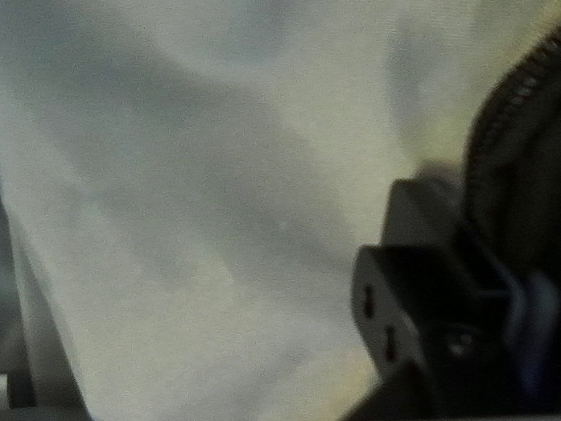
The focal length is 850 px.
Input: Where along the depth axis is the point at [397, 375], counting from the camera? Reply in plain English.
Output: Roughly 12 centimetres.
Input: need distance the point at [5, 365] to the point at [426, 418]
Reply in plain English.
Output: That's roughly 21 centimetres.
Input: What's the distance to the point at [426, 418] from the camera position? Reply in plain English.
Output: Maybe 11 centimetres.
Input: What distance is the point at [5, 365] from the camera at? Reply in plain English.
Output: It's 29 centimetres away.
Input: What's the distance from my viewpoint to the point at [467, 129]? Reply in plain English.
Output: Somewhere near 15 centimetres.
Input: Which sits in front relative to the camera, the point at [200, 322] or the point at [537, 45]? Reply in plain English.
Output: That would be the point at [537, 45].
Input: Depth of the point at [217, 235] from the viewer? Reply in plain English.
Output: The camera is 18 centimetres from the point at [217, 235].
